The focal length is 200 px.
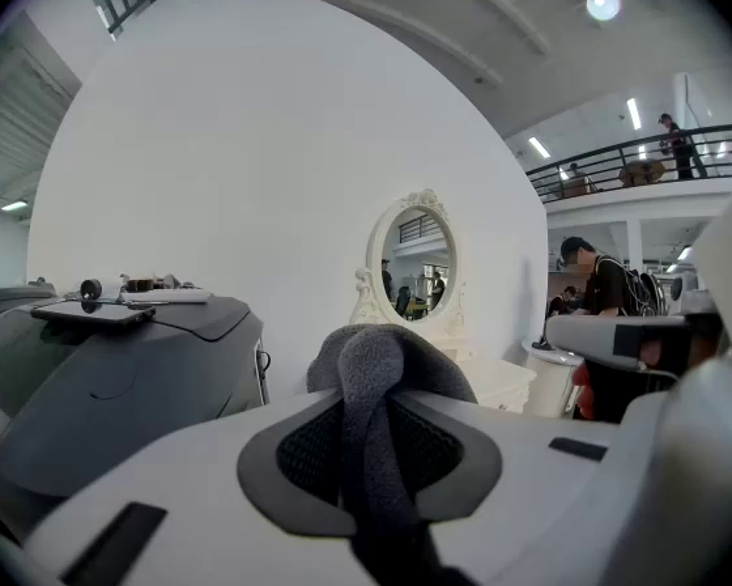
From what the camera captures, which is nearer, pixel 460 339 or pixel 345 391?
pixel 345 391

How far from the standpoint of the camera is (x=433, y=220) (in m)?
0.99

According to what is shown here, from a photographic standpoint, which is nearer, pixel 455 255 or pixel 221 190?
pixel 221 190

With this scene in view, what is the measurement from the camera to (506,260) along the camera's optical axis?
4.047ft

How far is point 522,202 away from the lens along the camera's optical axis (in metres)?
1.30

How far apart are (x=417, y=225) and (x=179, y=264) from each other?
1.05 meters

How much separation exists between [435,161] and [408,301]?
0.78 metres

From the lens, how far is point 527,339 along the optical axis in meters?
1.43

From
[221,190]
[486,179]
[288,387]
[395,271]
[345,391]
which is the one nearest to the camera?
[345,391]

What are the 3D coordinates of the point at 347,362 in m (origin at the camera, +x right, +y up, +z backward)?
(-0.009, -0.034, -0.093)

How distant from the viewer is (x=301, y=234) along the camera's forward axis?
2.375 ft

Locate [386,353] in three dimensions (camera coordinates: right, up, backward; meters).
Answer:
(0.010, -0.030, -0.094)

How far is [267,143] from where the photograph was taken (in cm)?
63.0

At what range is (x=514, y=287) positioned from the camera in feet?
4.29

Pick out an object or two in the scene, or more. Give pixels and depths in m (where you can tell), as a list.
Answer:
- cloth (384, 361): 0.093 m
- mirror (417, 266)

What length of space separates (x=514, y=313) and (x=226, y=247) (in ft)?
6.06

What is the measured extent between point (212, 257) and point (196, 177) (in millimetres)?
328

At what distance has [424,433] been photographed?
0.215 feet
